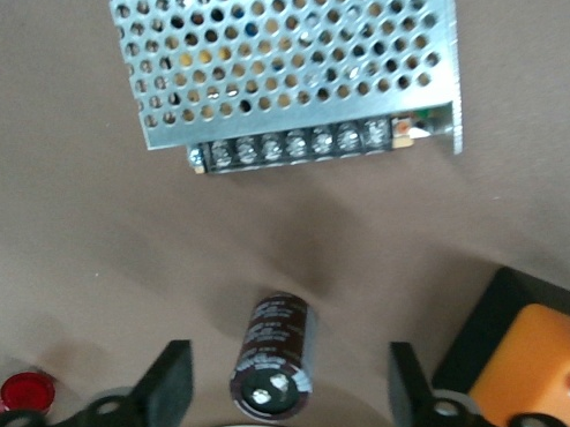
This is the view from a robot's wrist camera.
the capacitor in-plane TCP correction - 0 cm to the left, then 1 cm up.
